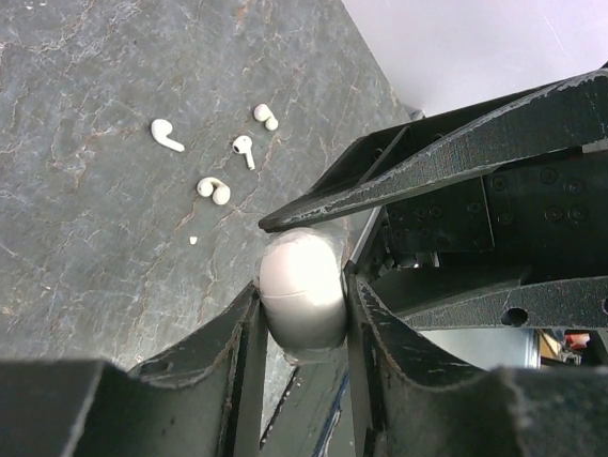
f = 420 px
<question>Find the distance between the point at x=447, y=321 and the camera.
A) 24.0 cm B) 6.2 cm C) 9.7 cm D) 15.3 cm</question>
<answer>D</answer>
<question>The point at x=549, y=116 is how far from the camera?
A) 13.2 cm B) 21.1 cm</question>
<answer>A</answer>
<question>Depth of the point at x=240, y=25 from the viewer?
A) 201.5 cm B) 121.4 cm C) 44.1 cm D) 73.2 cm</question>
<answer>C</answer>
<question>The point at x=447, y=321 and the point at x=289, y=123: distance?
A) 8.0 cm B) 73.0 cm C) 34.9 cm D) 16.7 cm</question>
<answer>C</answer>
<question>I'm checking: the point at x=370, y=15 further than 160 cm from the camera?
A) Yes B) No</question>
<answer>B</answer>
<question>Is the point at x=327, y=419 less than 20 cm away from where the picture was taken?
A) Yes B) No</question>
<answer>B</answer>
